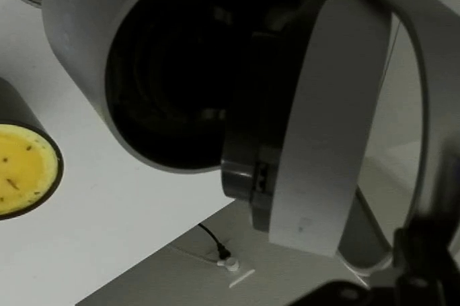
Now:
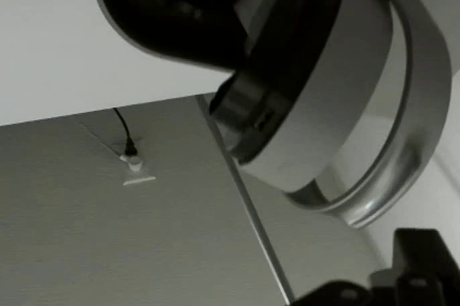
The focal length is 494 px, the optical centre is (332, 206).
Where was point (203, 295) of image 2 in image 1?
out of view
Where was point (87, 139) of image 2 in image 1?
[183, 260]
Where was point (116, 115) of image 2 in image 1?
[202, 229]
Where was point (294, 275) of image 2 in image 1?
out of view
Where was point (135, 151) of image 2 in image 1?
[228, 253]
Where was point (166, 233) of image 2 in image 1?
out of view
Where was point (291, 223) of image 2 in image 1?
hidden
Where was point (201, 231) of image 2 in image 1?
hidden
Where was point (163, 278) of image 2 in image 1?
out of view
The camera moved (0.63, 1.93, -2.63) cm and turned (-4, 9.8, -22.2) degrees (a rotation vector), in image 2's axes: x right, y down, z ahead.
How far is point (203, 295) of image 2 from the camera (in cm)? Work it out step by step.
Same point in image 1: out of view, so can't triangulate
Depth: about 99.1 cm
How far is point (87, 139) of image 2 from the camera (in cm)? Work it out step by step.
Same point in image 1: (183, 260)
Lens distortion: small
With the camera's turn undone = (183, 260) rotated by (4, -9.8, 22.2) degrees = (84, 147)
Disparity in y = 147 - 139 = 8 px, too small to triangulate
Depth: about 107.9 cm
